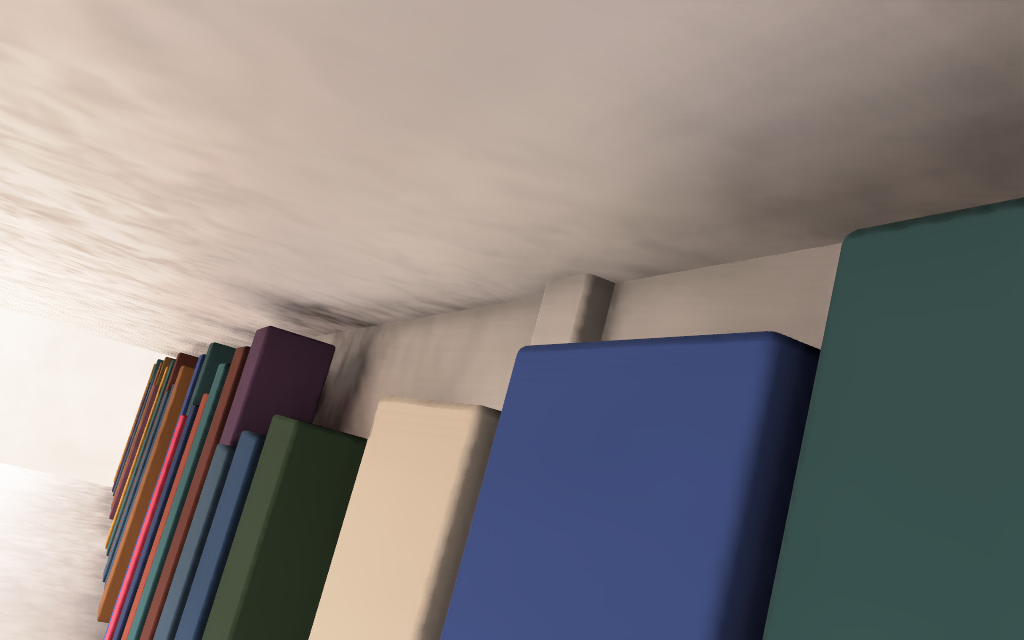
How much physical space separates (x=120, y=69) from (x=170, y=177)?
0.308ft

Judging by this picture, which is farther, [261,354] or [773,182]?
[261,354]

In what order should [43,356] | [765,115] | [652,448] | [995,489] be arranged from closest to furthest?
[995,489], [652,448], [765,115], [43,356]

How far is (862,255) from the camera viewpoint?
85mm

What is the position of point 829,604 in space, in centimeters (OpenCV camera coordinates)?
(2.9, 2.6, 7.5)

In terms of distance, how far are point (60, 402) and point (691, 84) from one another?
4.369 meters

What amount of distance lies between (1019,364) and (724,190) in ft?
0.354

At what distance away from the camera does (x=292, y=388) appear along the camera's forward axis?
1.599 feet

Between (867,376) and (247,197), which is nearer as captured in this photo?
(867,376)

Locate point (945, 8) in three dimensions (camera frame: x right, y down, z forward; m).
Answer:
(0.052, -0.037, 0.099)

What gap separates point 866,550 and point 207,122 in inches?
7.63

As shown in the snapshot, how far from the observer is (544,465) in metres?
0.124

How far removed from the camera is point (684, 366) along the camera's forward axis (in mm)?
101

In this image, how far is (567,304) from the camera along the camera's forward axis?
26.7cm

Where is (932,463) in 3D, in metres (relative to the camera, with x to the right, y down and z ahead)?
(0.036, 0.012, 0.070)

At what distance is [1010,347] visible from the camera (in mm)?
67

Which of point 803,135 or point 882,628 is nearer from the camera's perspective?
point 882,628

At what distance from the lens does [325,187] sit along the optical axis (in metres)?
0.245

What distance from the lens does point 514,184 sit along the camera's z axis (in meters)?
0.200

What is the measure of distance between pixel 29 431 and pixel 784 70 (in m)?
4.403

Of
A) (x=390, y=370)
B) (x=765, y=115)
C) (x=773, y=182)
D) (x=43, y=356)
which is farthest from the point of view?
(x=43, y=356)

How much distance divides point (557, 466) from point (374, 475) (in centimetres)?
7.7

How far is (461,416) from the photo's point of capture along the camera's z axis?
15.2cm
